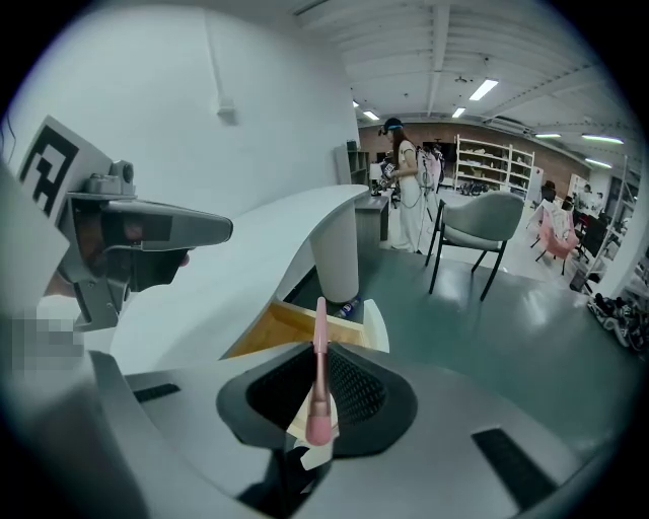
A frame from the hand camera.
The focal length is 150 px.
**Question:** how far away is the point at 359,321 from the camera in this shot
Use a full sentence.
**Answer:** Relative to the camera, the point at 359,321 sits at a depth of 0.950 meters.

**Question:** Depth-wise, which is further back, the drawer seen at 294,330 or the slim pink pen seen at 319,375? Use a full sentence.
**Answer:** Of the drawer seen at 294,330 and the slim pink pen seen at 319,375, the camera is farther from the drawer.

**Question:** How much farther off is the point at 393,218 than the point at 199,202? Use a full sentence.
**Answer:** The point at 393,218 sits deeper in the scene than the point at 199,202, by 2.094 meters.

